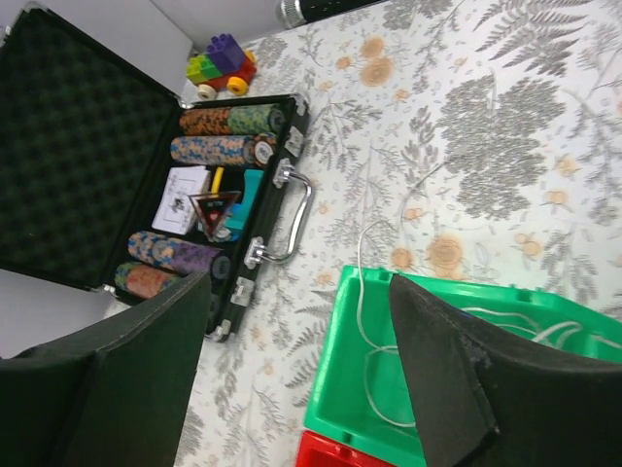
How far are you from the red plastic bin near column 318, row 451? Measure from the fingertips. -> 16.9 centimetres.
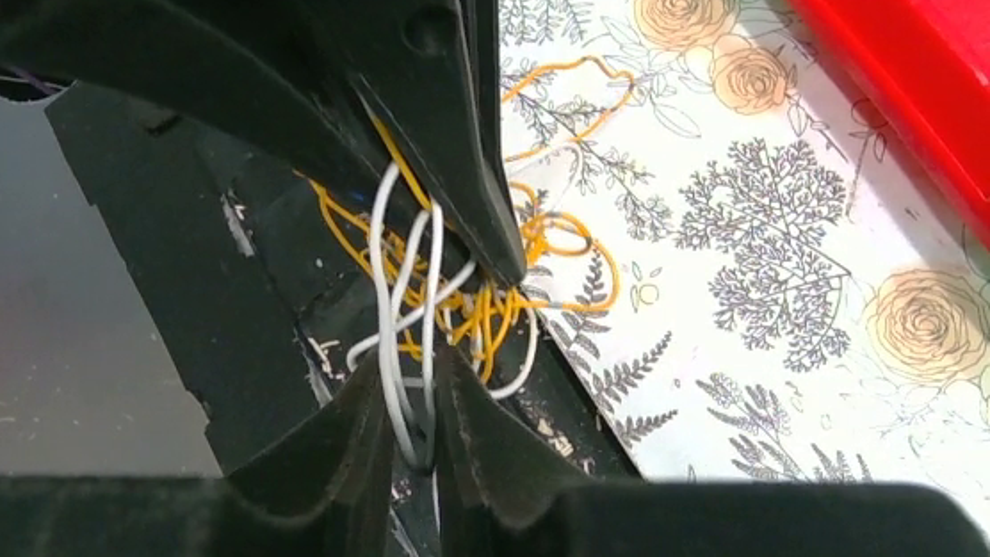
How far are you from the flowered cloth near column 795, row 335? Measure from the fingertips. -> 16.1 centimetres.
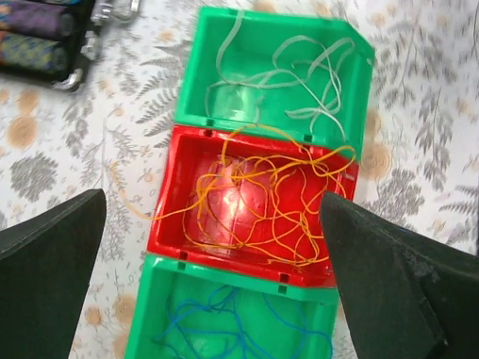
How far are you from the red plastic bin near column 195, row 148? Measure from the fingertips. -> 22.4 centimetres.
